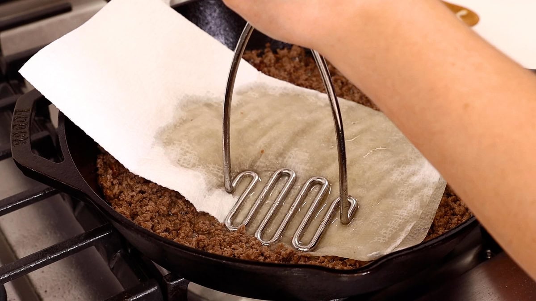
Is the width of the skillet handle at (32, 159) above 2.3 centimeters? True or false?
true

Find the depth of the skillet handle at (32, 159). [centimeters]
57.0 centimeters

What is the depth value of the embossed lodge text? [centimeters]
59.5 centimeters

